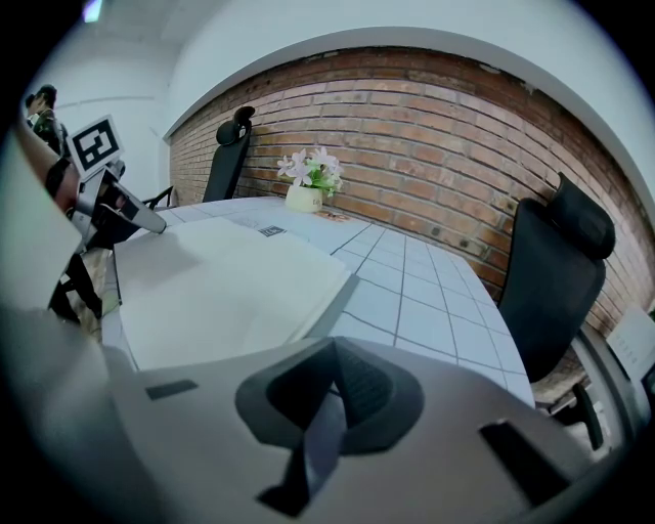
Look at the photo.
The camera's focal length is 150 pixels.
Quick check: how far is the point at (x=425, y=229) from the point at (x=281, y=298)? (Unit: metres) 0.522 metres
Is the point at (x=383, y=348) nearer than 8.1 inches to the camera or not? yes
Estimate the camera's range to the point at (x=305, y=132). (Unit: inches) 21.2 inches
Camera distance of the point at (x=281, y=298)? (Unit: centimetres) 14.6 centimetres
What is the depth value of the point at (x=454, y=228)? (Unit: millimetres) 435 millimetres
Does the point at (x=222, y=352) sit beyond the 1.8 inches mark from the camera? yes
